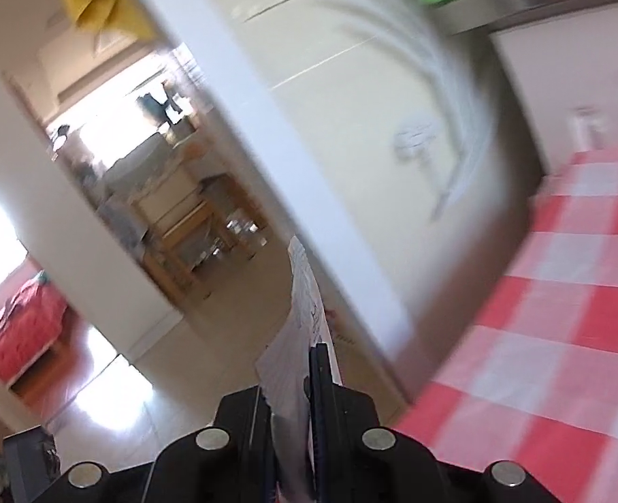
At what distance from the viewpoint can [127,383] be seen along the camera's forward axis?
6.593 feet

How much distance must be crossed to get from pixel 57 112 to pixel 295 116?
5153 mm

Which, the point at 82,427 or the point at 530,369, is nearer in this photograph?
the point at 530,369

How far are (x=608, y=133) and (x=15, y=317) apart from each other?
167.02 inches

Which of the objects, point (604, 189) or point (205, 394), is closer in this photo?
point (604, 189)

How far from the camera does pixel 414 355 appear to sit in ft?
1.610

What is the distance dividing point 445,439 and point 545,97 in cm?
40.7

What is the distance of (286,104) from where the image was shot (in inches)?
15.96

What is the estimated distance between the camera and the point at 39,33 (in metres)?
2.630

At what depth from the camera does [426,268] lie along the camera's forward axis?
52.9cm

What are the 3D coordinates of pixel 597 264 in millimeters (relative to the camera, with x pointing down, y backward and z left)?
(10, -273, -228)

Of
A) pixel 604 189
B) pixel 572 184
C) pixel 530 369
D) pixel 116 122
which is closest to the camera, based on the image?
pixel 530 369

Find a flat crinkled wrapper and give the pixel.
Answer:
[291, 375]

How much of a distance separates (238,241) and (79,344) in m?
1.751

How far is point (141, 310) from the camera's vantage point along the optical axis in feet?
7.320

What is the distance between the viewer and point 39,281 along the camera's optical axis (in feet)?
11.878

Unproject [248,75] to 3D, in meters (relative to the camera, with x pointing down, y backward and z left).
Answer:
(-0.157, -0.349, 0.053)

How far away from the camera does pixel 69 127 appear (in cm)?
411.8
